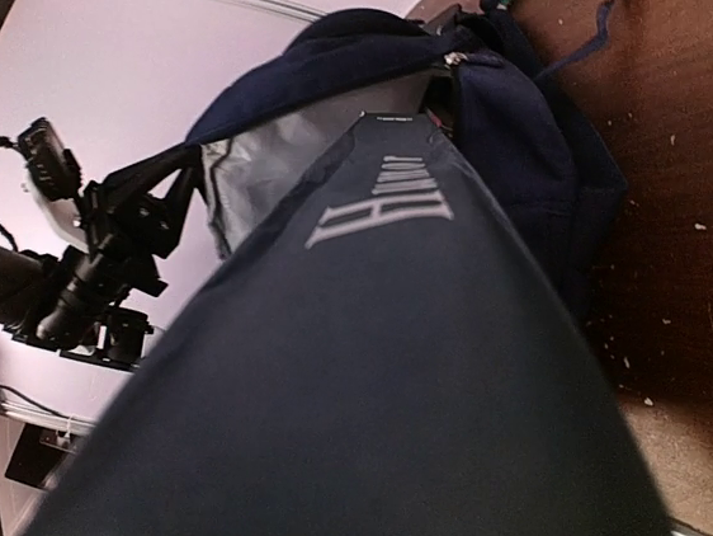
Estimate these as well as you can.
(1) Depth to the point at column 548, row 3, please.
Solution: Approximately 37.8cm.
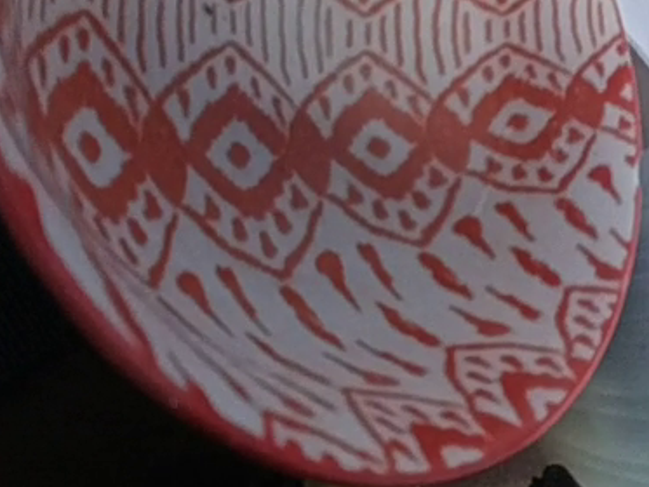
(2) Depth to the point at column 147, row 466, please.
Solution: Approximately 9.3cm.
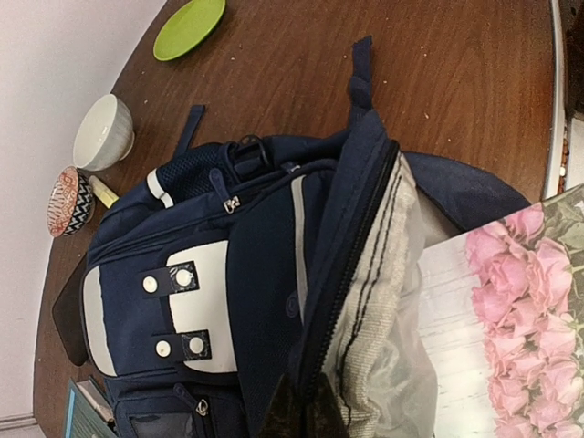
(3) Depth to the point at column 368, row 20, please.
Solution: Approximately 30.1cm.
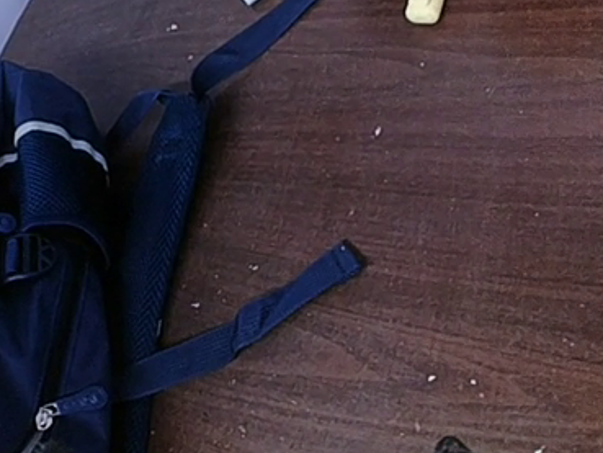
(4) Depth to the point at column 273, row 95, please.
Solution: Approximately 38.8cm.
